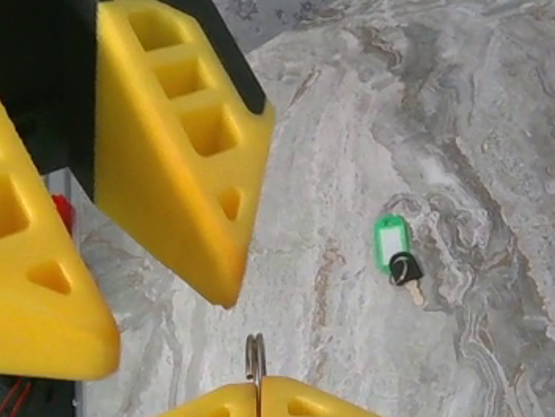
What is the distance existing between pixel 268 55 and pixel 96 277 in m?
0.295

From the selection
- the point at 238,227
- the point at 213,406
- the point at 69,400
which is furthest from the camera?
the point at 69,400

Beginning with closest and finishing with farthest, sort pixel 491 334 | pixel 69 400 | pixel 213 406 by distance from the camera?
1. pixel 213 406
2. pixel 491 334
3. pixel 69 400

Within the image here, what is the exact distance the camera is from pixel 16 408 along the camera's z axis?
46.9cm

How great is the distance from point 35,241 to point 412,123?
434 millimetres

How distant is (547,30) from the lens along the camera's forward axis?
0.495 meters

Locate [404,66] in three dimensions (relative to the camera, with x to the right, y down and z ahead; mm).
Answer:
(113, -126, 546)

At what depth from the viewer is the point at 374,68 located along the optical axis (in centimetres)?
56.2

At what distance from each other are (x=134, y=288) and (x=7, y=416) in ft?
0.445

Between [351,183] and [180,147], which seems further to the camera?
[351,183]

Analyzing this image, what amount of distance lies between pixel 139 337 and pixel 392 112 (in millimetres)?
275

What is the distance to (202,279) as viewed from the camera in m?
0.118

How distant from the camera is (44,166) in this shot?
0.532 ft

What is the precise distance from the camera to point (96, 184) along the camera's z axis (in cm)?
15.2

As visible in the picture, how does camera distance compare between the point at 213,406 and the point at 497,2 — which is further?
the point at 497,2

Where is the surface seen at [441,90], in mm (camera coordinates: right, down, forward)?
(134, -97, 506)

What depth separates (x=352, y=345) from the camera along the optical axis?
1.295ft

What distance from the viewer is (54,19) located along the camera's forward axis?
0.137 metres

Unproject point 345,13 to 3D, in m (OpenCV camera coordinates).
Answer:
(0.071, -0.207, 0.644)

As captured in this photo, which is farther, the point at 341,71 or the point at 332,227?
the point at 341,71

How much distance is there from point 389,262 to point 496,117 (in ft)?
0.471

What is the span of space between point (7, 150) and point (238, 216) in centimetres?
4.1

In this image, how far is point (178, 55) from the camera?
121 mm
